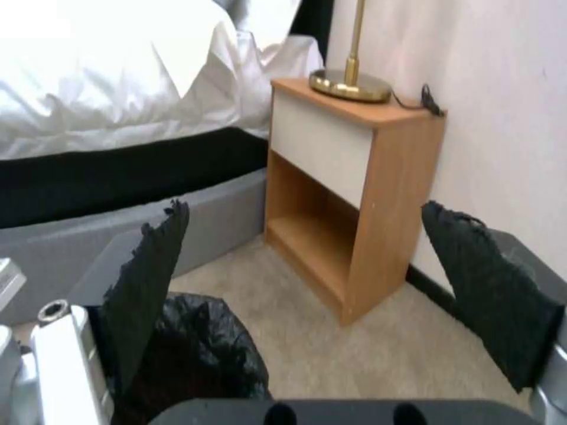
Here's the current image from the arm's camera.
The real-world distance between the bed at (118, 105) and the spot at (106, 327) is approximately 70.7 centimeters.
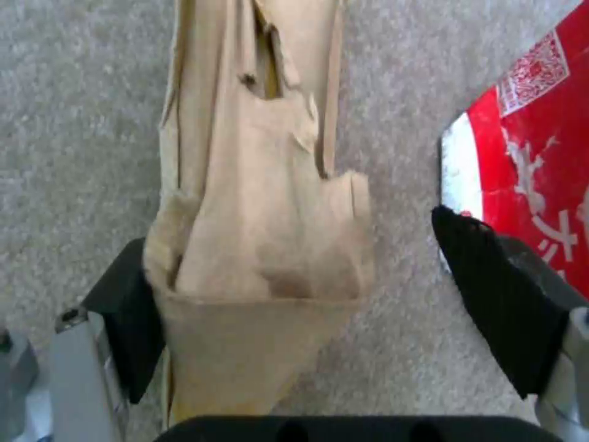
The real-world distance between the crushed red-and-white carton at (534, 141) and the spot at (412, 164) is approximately 6.6 centimeters.
